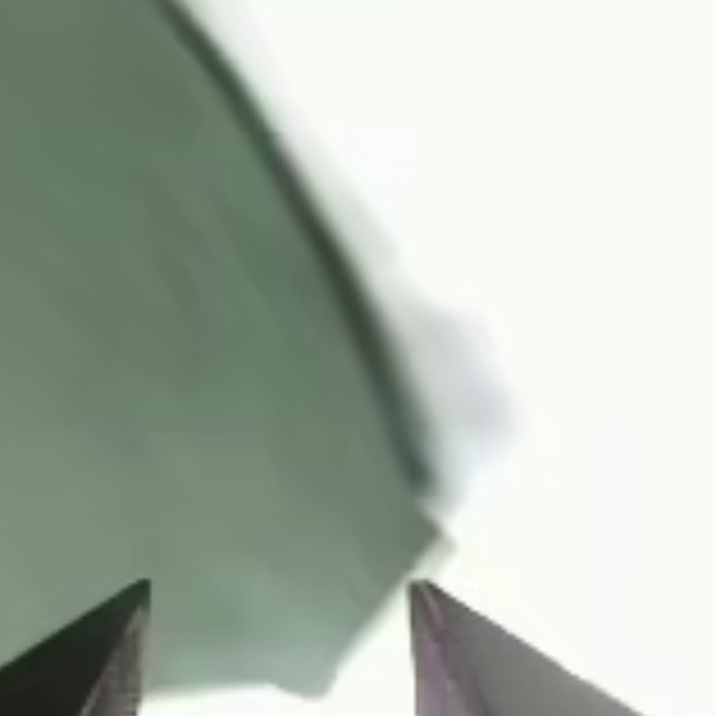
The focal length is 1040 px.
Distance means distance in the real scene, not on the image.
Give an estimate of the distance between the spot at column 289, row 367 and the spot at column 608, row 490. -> 0.069 m
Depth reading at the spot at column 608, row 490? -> 0.200 m
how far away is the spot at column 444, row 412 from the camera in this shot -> 0.208 m
